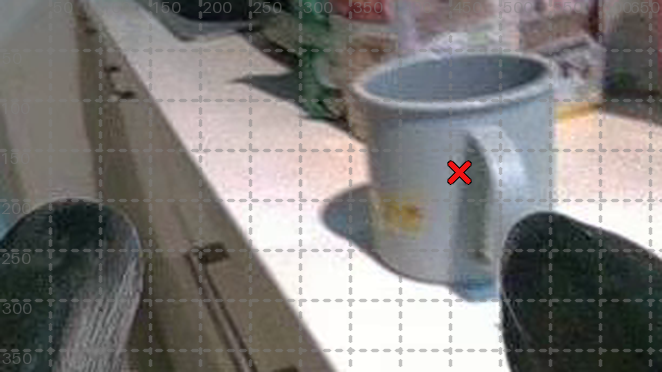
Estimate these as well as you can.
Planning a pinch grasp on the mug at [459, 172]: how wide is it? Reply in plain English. It's about 8 cm across.
